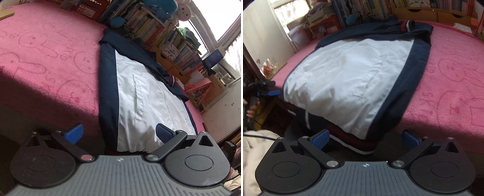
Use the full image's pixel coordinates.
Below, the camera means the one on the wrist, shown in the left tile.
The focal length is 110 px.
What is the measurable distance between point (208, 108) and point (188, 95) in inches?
10.20

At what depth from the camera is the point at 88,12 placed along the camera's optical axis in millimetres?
438

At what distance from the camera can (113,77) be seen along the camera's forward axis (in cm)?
20.3

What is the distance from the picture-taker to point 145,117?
0.20 meters

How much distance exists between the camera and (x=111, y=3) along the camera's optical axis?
42.8 centimetres

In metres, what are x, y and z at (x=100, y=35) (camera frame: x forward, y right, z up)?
(0.356, -0.073, 0.223)

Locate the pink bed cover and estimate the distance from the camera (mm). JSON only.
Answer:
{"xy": [45, 57], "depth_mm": 137}

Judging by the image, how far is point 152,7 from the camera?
48.9 centimetres

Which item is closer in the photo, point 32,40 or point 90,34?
point 32,40

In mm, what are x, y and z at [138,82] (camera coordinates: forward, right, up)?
(253, 41, 33)

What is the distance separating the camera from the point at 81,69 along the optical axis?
0.569 feet

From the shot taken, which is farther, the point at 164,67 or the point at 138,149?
the point at 164,67

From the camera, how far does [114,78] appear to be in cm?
20.2

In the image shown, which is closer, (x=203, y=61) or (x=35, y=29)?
(x=35, y=29)

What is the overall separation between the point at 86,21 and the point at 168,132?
0.50m

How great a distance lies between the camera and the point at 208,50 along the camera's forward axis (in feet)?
2.67

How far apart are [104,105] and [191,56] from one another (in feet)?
2.88

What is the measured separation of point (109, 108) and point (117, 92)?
0.04 meters
